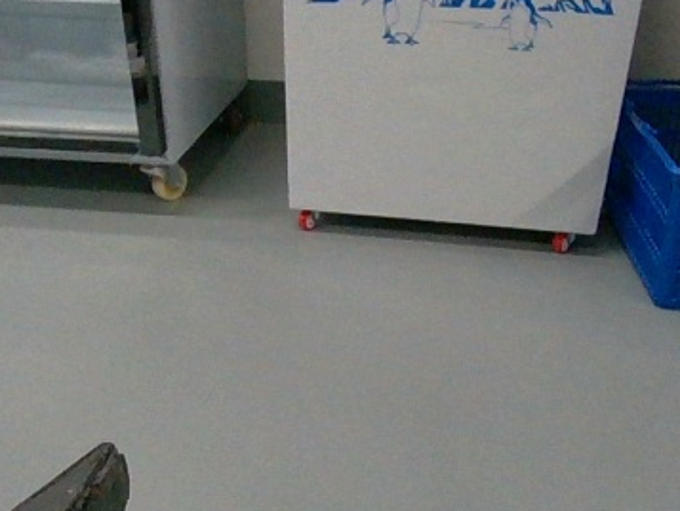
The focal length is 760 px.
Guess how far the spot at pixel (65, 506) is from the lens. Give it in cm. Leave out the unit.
8
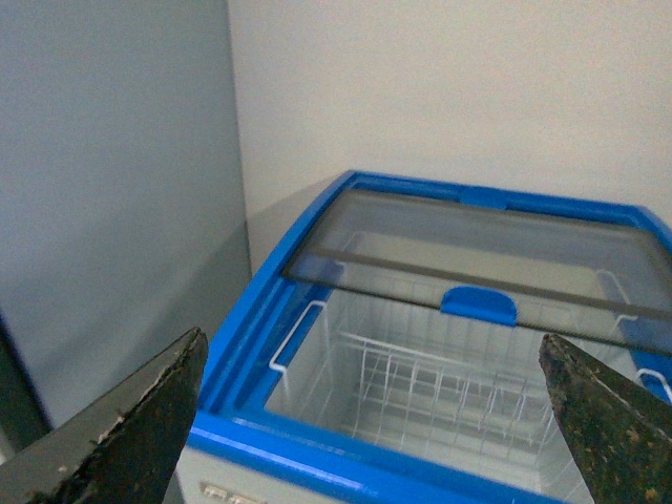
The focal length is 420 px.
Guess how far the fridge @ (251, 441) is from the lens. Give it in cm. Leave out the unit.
36
